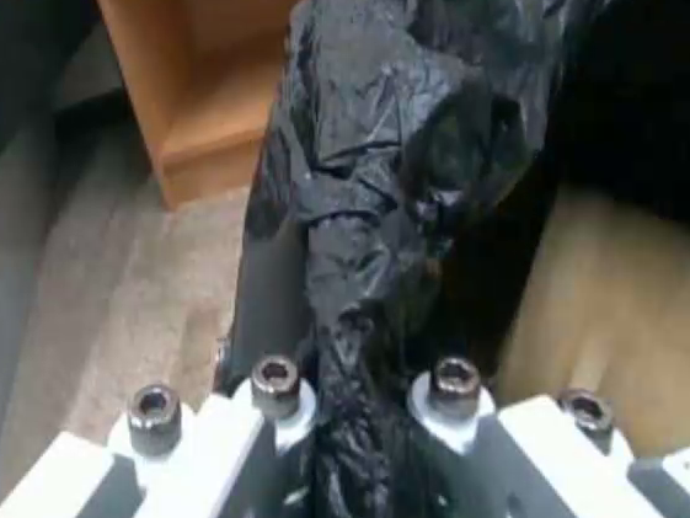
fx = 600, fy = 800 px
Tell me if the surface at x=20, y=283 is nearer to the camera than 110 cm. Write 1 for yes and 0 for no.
1
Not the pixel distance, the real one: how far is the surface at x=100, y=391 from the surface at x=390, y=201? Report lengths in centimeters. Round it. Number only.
59
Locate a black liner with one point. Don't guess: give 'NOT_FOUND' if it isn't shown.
x=402, y=96
